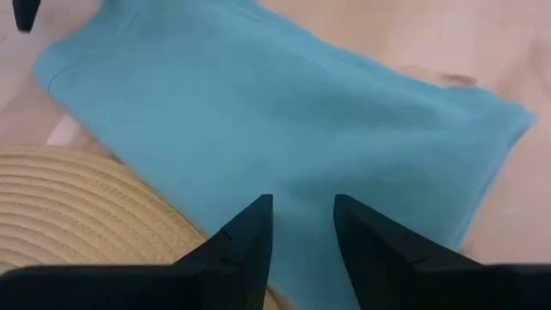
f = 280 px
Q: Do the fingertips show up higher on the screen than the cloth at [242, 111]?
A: No.
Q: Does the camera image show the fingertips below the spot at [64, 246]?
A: No.
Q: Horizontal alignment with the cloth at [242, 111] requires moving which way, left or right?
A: Left, as far as I can tell.
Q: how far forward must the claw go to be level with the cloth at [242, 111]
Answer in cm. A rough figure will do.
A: Roughly 6cm.
